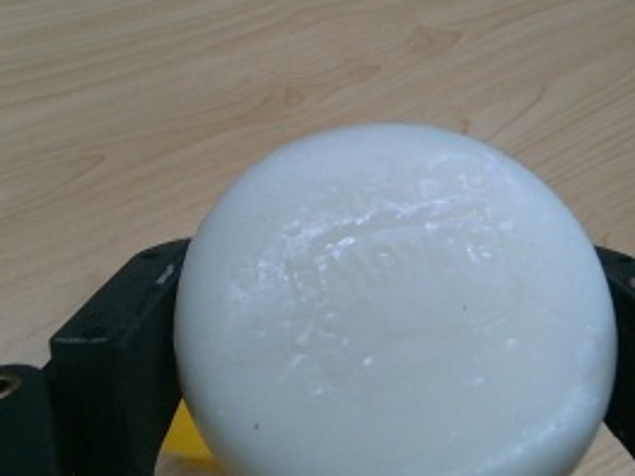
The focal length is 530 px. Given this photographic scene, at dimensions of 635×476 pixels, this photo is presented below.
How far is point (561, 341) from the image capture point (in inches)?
2.83

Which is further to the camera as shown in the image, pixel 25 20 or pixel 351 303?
pixel 25 20

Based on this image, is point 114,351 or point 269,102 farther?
point 269,102

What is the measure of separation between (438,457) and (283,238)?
0.119 feet

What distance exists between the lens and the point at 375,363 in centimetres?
7.0

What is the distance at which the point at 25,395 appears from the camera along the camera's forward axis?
6.3 cm

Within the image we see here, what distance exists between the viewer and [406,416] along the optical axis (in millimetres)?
68

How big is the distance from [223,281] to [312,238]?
1.4cm

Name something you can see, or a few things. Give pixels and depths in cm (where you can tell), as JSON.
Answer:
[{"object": "orange bowl", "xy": [191, 440]}, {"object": "white ball", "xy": [394, 329], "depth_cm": 7.2}]

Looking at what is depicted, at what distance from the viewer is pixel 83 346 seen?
6.6cm

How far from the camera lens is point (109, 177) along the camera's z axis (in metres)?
0.25

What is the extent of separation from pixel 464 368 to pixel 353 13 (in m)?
0.31

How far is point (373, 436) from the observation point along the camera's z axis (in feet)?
0.22

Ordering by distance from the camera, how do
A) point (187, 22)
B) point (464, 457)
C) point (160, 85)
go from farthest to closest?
point (187, 22)
point (160, 85)
point (464, 457)

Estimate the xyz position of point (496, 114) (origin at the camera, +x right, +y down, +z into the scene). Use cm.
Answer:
(10.3, -7.1, 30.2)

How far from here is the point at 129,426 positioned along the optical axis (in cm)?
6.9

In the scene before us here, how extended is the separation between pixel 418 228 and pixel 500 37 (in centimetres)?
31.2

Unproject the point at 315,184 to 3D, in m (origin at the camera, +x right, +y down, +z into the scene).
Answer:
(0.000, -0.008, 0.082)
